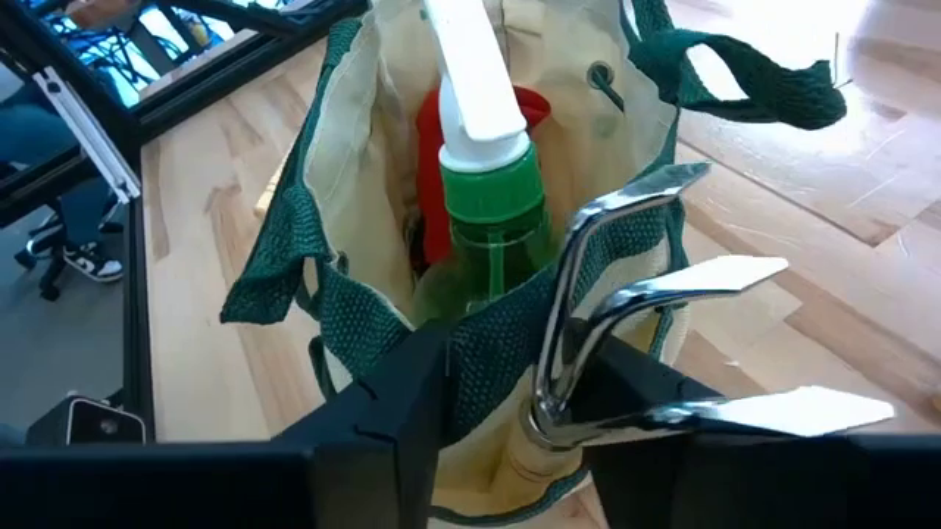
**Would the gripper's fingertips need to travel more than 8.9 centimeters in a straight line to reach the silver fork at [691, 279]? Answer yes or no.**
No

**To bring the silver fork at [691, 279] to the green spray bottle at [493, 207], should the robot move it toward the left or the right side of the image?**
left

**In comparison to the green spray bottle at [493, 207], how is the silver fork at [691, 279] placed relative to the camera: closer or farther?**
closer

